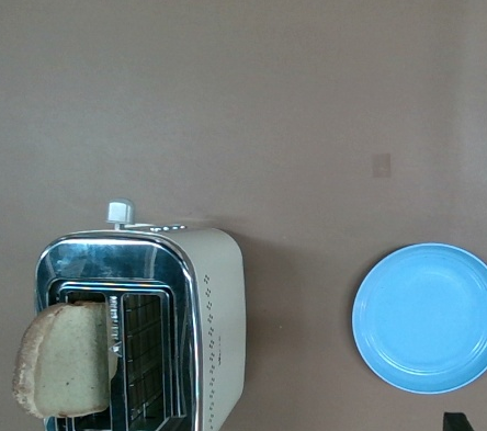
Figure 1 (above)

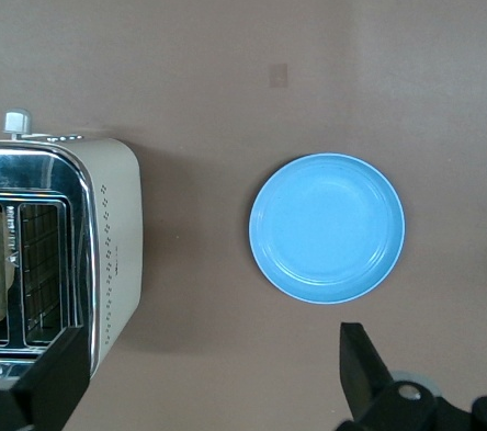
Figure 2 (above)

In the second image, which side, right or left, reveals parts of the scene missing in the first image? right
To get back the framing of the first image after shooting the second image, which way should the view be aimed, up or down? up
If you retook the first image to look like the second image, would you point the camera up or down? down
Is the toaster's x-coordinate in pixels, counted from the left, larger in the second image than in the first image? no
